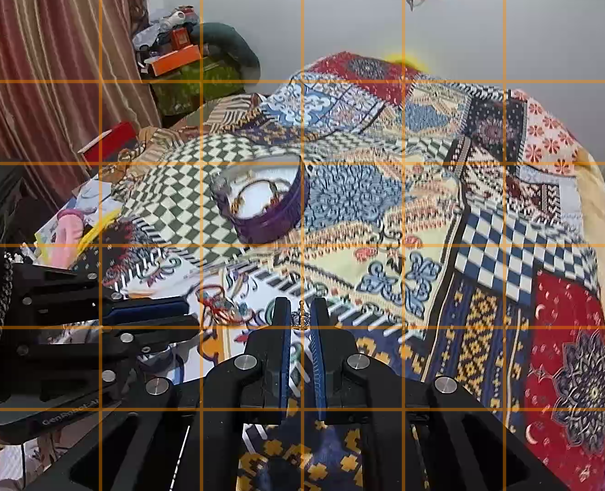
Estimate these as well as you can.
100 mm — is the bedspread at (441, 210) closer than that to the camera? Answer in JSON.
{"value": false}
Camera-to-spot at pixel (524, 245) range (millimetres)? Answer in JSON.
{"value_mm": 210}
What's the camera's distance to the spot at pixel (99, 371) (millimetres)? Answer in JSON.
{"value_mm": 98}
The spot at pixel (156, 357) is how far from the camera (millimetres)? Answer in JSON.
{"value_mm": 154}
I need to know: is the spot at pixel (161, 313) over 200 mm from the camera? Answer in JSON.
{"value": false}
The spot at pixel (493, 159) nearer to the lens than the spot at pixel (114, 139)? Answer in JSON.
{"value": true}
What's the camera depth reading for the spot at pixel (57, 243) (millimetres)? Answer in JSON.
{"value_mm": 566}
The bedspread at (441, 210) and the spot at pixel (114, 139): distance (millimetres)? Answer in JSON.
{"value_mm": 1307}
